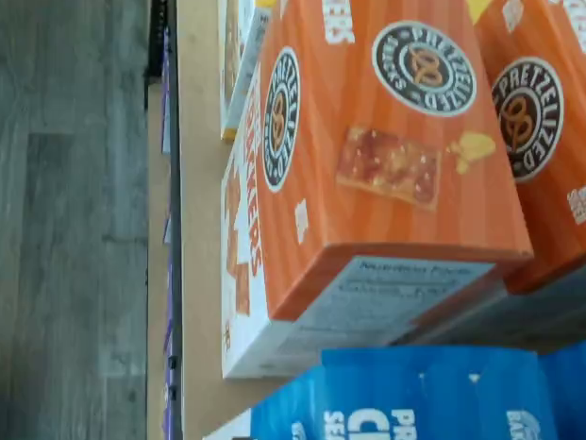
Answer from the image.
the spot at (427, 91) camera range - 0.20 metres.
depth difference (the spot at (103, 132) farther than the spot at (464, 62)) - 1.02 metres.
the spot at (525, 21) observed depth - 0.26 metres.
the spot at (4, 274) distance from lens - 1.04 metres.
farther of the spot at (82, 270) and the spot at (412, 330) - The spot at (82, 270).
the spot at (525, 21)–the spot at (427, 91) distance - 0.10 metres.
